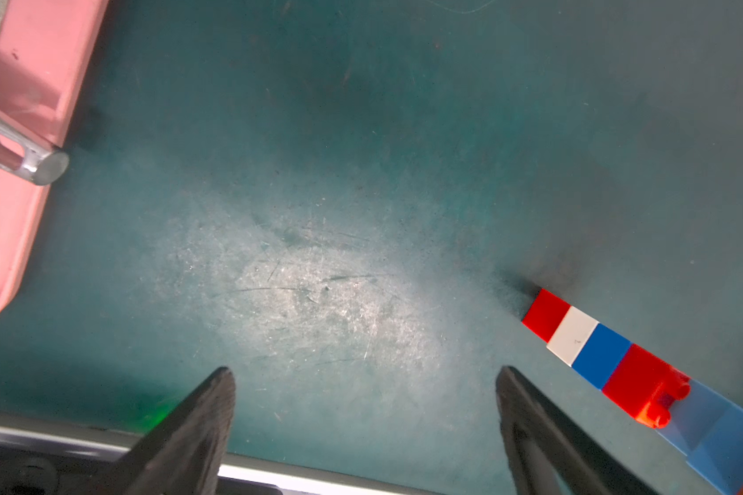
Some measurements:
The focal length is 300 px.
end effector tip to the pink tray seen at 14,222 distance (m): 0.181
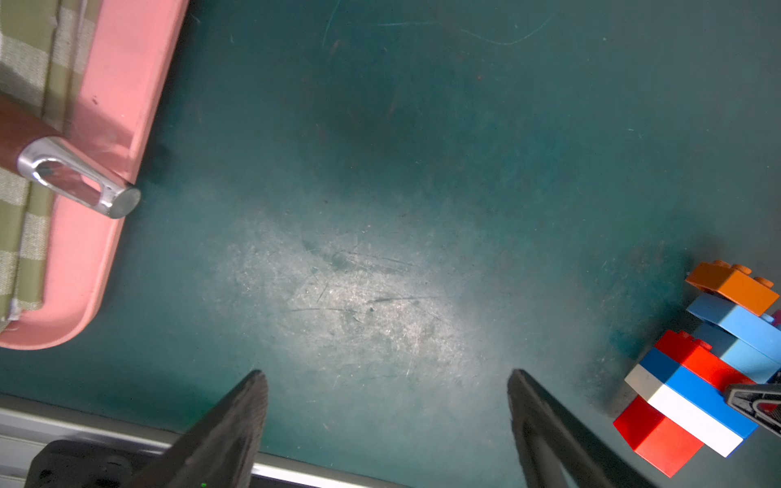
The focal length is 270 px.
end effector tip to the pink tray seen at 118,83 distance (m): 0.183
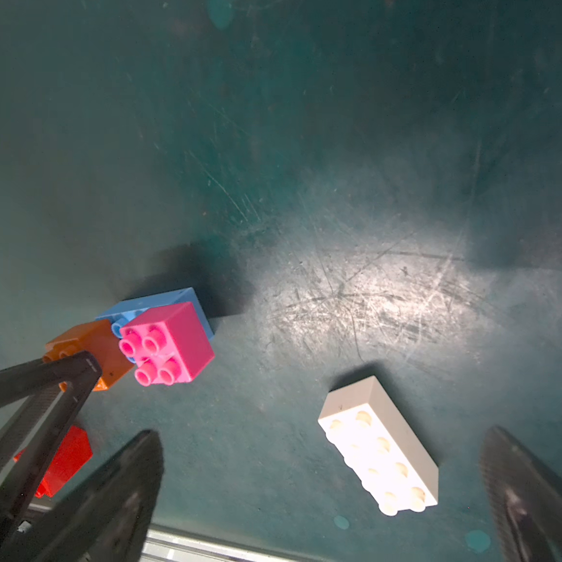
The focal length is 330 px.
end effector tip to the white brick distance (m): 0.081
